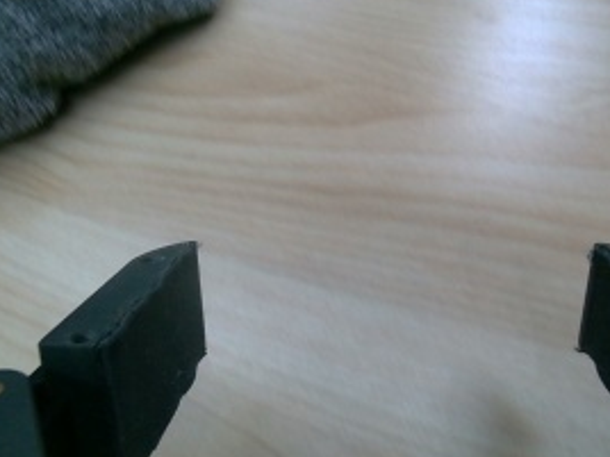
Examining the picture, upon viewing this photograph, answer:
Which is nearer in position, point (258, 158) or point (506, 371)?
point (506, 371)

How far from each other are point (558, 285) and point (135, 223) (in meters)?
0.128

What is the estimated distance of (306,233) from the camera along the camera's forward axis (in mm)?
152

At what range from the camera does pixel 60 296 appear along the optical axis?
14.6 centimetres

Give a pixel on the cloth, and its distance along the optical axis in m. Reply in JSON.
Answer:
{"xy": [5, 35], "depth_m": 0.160}

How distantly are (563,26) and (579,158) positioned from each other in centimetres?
7.8

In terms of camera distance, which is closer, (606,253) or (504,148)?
(606,253)

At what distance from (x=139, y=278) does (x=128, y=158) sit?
4.08 inches

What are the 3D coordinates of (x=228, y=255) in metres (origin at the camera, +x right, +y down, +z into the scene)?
(-0.022, 0.008, 0.149)

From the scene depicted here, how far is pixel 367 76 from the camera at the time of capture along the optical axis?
19.2 cm

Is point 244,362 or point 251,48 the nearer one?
point 244,362

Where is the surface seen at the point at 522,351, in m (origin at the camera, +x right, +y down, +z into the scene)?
(0.057, 0.032, 0.125)

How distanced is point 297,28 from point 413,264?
4.88 inches

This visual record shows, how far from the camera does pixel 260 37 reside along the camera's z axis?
211 millimetres

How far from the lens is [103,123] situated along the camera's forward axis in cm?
18.6

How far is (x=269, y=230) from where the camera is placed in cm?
15.4

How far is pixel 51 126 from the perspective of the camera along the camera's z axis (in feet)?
0.615

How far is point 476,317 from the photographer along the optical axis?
0.432 feet
